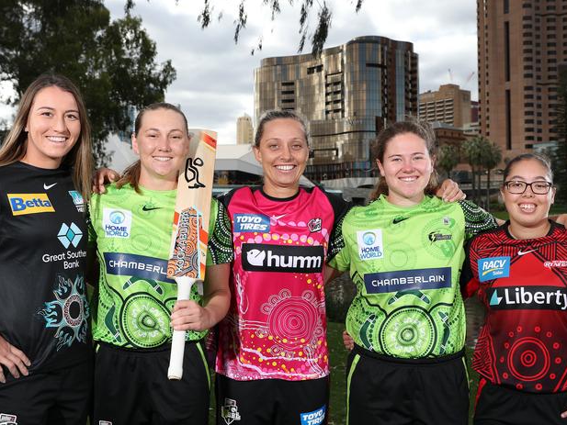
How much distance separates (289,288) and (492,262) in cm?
90

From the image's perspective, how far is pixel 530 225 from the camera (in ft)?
8.38

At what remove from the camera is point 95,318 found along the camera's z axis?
2562 millimetres

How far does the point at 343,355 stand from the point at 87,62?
10.7 meters

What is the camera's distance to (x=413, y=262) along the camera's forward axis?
2.55 m

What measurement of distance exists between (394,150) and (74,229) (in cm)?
145

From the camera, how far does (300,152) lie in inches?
111

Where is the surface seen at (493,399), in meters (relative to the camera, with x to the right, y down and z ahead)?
(0.89, 0.79, 2.48)

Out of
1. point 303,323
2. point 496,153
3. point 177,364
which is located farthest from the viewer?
point 496,153

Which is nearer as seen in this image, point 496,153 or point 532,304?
point 532,304

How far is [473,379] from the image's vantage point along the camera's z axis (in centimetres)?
607

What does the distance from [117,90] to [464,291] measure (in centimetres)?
1437

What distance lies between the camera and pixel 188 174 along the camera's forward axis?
2.56 m

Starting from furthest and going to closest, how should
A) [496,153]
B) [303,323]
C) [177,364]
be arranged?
1. [496,153]
2. [303,323]
3. [177,364]

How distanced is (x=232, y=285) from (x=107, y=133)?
13.9m

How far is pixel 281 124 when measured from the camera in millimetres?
2829

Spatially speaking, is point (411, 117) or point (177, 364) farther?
point (411, 117)

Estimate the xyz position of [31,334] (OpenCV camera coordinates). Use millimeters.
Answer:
(-990, 480, 2292)

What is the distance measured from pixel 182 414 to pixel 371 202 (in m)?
1.30

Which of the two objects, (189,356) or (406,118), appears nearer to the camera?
(189,356)

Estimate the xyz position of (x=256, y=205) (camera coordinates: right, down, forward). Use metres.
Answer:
(-0.13, -0.04, 2.77)

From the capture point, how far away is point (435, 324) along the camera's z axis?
250cm

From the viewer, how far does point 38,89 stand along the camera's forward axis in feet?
8.09
